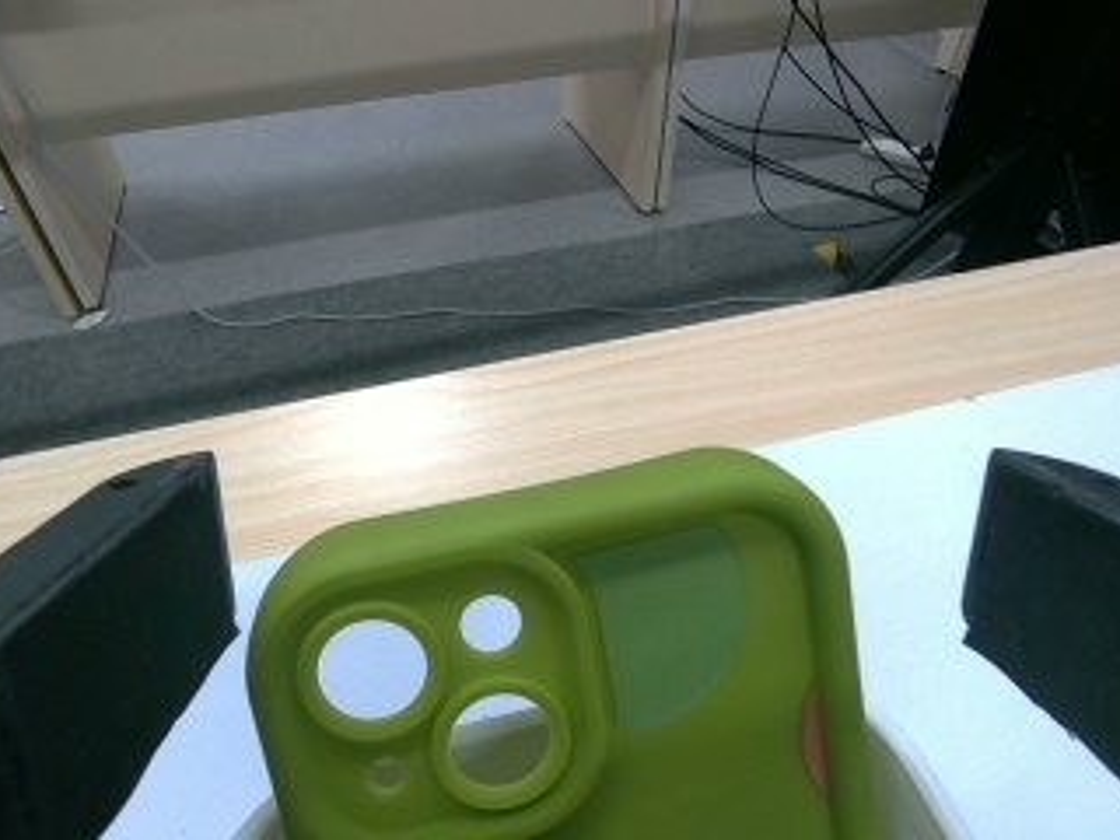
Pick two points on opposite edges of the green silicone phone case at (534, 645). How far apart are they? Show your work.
Physical size ≈ 7.5 cm
Opposite edges: (250, 645), (852, 645)
Apparent size = 852 - 250 = 602 px
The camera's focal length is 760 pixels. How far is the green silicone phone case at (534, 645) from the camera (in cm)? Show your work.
Depth = focal length × physical size / apparent size = 760 × 7.5 / 602 = 9.5 cm
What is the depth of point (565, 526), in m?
0.092
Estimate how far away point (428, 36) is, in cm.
137.3
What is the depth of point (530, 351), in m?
1.369
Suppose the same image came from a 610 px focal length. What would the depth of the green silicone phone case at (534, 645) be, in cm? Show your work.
Depth = focal length × physical size / apparent size = 610 × 7.5 / 602 = 7.6 cm
